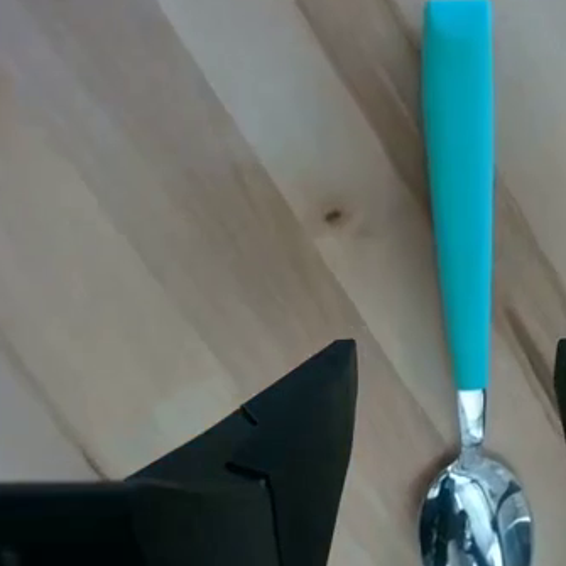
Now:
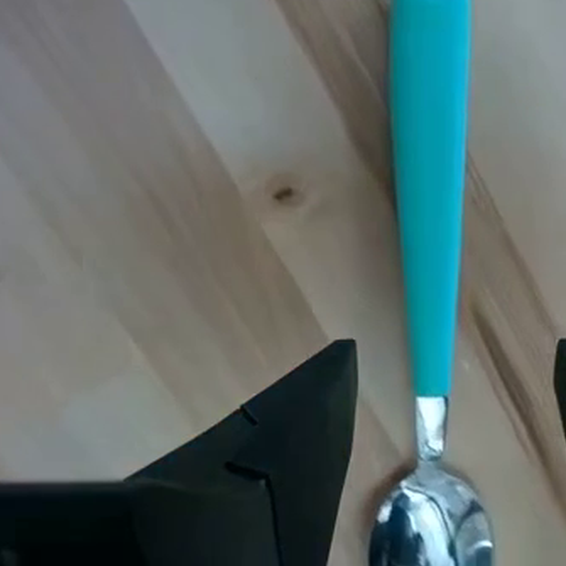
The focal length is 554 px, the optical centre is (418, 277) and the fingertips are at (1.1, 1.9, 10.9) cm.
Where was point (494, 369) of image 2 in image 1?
[528, 363]
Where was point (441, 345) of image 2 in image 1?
[478, 343]
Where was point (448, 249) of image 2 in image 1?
[481, 257]
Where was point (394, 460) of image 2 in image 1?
[440, 447]
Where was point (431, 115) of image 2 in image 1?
[461, 140]
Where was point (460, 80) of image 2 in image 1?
[485, 106]
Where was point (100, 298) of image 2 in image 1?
[179, 312]
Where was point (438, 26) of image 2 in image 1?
[464, 60]
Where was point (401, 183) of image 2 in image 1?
[436, 202]
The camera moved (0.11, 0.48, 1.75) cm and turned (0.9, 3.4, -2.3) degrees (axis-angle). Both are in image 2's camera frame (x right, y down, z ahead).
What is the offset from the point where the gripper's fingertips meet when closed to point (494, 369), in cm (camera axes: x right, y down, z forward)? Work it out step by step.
Same point in image 1: (528, 363)
Lens distortion: small
With the camera's turn undone = (528, 363) rotated by (-0.9, -3.4, 2.3) degrees = (491, 375)
Shift in y = 375 - 369 = 6 px, too small to triangulate
Depth by eye ≈ 16.3 cm
Right of the camera = (x - centre x) · depth / focal length = (494 - 418) · 16.3 / 554 = 2.2 cm
Down from the camera = (y - centre y) · depth / focal length = (369 - 277) · 16.3 / 554 = 2.7 cm
From the fingertips = (right, down, depth) - fingertips = (2.2, 2.7, 16.3) - (1.1, 1.9, 10.9) = (1.1, 0.8, 5.4) cm
Is that point where the fingertips would close? no
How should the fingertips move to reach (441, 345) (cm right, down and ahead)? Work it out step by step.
Same point in image 1: (478, 343)
Lens distortion: small
With the camera's turn undone = (478, 343) rotated by (-0.9, -3.4, 2.3) degrees = (442, 353)
Shift in y = 353 - 345 = 8 px, too small to triangulate
Depth by eye ≈ 14.8 cm
Right of the camera = (x - centre x) · depth / focal length = (441 - 418) · 14.8 / 554 = 0.6 cm
Down from the camera = (y - centre y) · depth / focal length = (345 - 277) · 14.8 / 554 = 1.8 cm
From the fingertips = (right, down, depth) - fingertips = (0.6, 1.8, 14.8) - (1.1, 1.9, 10.9) = (-0.5, -0.1, 3.9) cm
Is that point where the fingertips would close? no
